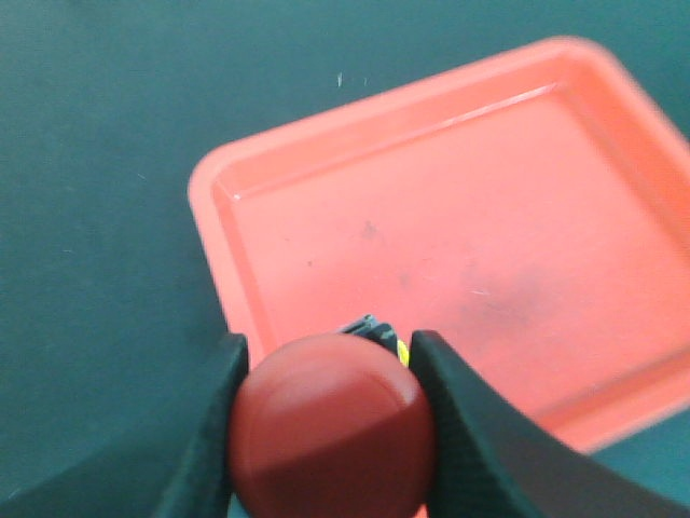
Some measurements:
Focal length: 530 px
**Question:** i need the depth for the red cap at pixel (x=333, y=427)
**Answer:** 3.3 inches.

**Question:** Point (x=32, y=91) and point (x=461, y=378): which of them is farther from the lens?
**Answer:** Point (x=32, y=91).

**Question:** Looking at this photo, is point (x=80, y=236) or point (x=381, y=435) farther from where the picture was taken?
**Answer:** Point (x=80, y=236).

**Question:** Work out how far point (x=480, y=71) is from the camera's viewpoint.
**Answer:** 16.2 inches.

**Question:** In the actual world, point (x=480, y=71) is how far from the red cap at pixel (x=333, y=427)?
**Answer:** 14.9 inches.

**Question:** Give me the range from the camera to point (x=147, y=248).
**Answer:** 15.1 inches.

